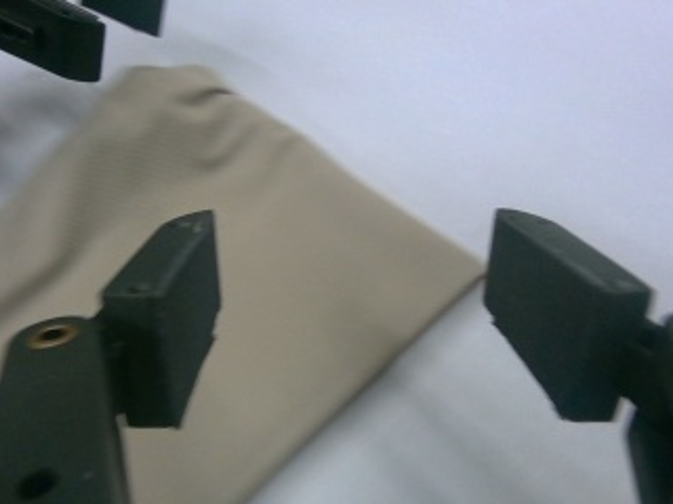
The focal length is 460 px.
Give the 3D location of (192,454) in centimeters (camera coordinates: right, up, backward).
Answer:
(-4.6, -6.5, -14.5)

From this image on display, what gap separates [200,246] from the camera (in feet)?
0.288

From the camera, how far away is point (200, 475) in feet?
0.464

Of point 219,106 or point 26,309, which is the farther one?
point 219,106

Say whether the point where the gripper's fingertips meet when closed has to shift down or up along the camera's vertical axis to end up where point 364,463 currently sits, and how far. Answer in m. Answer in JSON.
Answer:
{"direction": "down", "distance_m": 0.058}

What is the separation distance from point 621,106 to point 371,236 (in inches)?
5.22

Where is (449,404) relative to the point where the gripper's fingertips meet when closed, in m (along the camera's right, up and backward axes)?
(0.030, -0.042, -0.033)

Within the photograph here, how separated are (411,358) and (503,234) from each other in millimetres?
70

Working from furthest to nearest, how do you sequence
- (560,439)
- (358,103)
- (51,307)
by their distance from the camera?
(358,103), (51,307), (560,439)

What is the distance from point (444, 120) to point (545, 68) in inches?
2.49

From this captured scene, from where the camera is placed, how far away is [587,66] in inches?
9.07

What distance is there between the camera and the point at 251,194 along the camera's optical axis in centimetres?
20.7

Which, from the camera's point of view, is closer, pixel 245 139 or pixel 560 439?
pixel 560 439

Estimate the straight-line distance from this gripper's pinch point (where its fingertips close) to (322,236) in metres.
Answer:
0.076

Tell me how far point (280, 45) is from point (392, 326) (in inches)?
8.03

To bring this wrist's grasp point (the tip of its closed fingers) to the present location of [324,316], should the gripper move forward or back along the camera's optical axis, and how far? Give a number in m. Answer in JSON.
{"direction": "forward", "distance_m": 0.053}

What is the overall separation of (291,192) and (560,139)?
0.120 metres

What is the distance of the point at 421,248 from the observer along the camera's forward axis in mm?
177

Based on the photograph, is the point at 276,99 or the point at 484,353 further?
the point at 276,99

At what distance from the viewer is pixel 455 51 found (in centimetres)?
25.2

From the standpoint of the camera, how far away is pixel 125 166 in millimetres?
234

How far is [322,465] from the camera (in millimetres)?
139

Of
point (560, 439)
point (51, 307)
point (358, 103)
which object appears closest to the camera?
point (560, 439)

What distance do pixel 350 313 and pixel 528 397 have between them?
0.063 m

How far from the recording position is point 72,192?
0.749ft

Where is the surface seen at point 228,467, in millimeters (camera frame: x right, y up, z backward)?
(-34, -68, -142)

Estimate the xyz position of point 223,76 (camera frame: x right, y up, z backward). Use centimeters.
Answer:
(-6.7, 10.5, -27.0)
